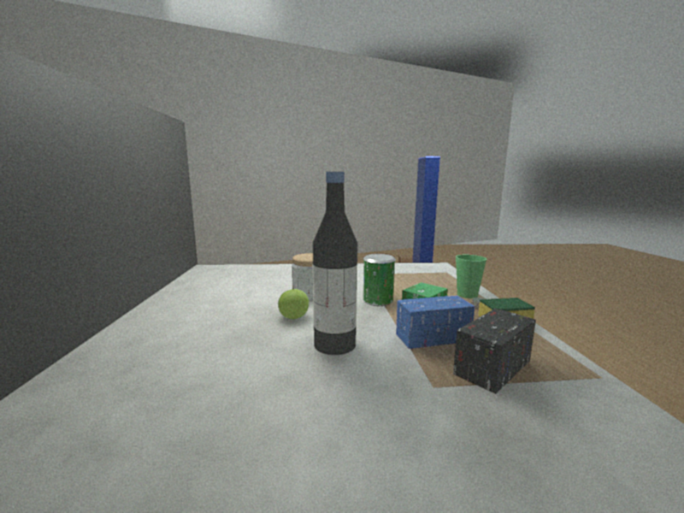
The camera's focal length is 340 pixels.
how much deeper in the frame is the cup @ (469, 274) than the box @ (432, 321) 23.2 centimetres
ok so the spot at pixel (54, 476) and the spot at pixel (8, 191), which one is further away from the camera in this shot The spot at pixel (8, 191)
How far do you reckon the box @ (432, 321) is from the cup @ (469, 274)? 28.7 centimetres
For this photo, is the spot at pixel (0, 355) or the spot at pixel (498, 300) closer to the camera? The spot at pixel (0, 355)
Straight-line distance, the spot at pixel (8, 191) to the spot at pixel (0, 355)? 22.0 centimetres
how far away is the spot at pixel (335, 269) from the camera in this shot 53.1 centimetres
Quick one: depth of the spot at pixel (510, 303)? 69.8 centimetres
How far does the spot at pixel (475, 275) sit from the spot at pixel (335, 269)? 44.0 centimetres
